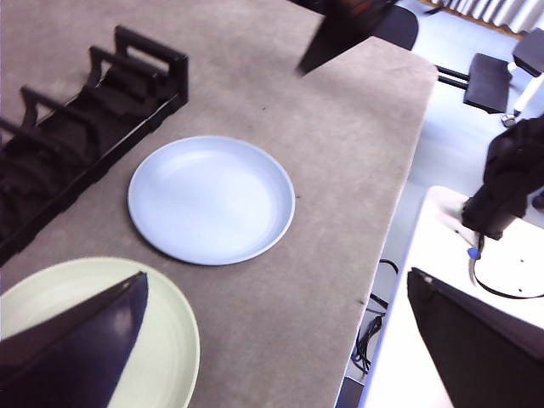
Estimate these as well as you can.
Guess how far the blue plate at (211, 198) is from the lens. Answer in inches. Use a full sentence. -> The blue plate at (211, 198) sits 19.5 in from the camera.
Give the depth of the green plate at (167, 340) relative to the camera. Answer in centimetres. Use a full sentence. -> The camera sees the green plate at (167, 340) at a depth of 37.4 cm.
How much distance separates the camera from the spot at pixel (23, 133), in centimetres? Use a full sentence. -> The range from the camera to the spot at pixel (23, 133) is 41.4 cm.
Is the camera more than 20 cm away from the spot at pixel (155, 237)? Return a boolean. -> True
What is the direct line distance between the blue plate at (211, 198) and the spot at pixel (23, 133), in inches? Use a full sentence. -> The spot at pixel (23, 133) lies at a distance from the blue plate at (211, 198) of about 8.4 in.
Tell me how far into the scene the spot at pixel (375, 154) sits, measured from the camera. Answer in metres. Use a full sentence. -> Measured from the camera, the spot at pixel (375, 154) is 0.605 m away.
